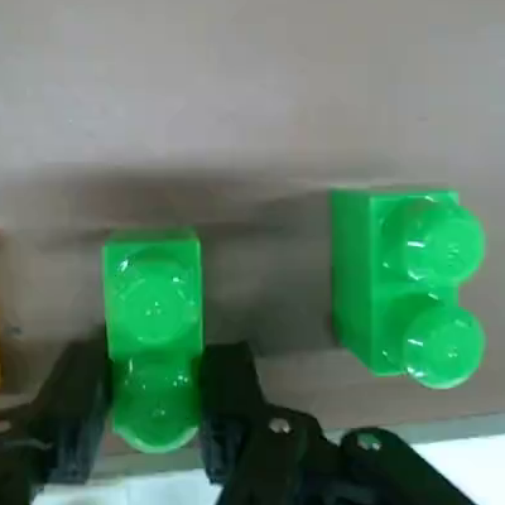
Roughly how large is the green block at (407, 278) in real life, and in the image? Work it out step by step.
Physical size ≈ 5.9 cm
Opposite edges: (407, 191), (407, 374)
Size in pixels = 374 − 191 = 183 px
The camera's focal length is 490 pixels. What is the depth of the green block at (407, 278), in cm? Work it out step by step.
Depth = focal length × physical size ÷ size in pixels = 490 × 5.9 ÷ 183 = 15.8 cm
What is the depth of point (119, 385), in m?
0.134
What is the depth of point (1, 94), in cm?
18.2
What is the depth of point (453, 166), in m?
0.199
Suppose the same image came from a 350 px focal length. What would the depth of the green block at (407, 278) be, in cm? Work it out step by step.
Depth = focal length × physical size ÷ size in pixels = 350 × 5.9 ÷ 183 = 11.3 cm
